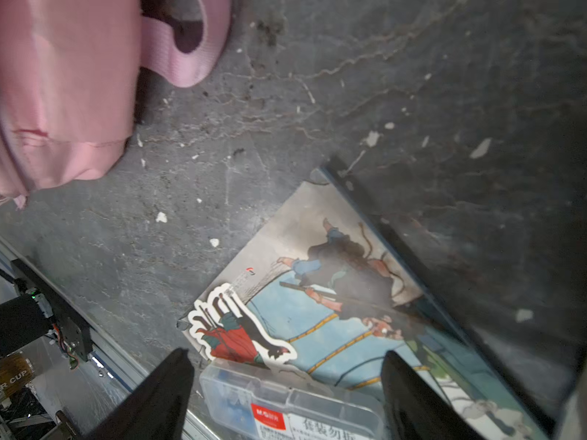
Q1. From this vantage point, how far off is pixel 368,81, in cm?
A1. 9.6 cm

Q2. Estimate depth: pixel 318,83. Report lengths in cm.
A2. 10.4 cm

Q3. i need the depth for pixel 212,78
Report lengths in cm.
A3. 12.5 cm

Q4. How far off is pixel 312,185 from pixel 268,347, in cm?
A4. 11.1 cm

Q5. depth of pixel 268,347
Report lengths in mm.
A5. 164 mm

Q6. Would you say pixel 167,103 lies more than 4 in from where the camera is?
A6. Yes

